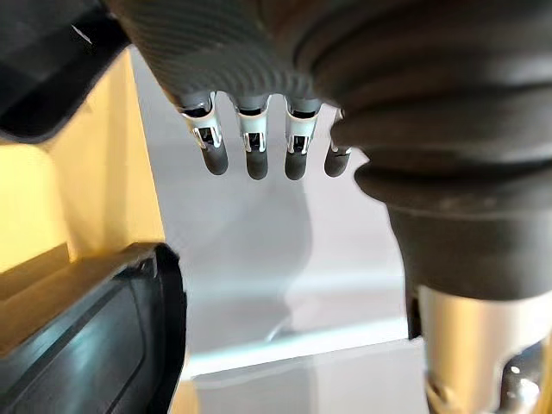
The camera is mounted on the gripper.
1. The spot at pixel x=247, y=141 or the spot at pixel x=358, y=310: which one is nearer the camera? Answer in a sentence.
That would be the spot at pixel x=247, y=141.
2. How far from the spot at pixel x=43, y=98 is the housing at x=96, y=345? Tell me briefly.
Roughly 15.0 cm in a straight line.
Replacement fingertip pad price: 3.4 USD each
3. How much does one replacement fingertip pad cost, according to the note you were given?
One replacement fingertip pad costs 3.4 USD.
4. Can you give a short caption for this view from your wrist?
A robotic hand with dark-tipped fingers reaches over a shiny grey surface beside yellow and black objects.
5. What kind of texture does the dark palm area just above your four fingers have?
Fine ridges
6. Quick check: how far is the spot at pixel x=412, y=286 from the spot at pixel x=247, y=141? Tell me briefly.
Approximately 12.1 cm.
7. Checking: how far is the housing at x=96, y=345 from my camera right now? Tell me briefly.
Roughly 16.7 cm from the viewpoint.
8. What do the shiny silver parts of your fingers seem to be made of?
Metal
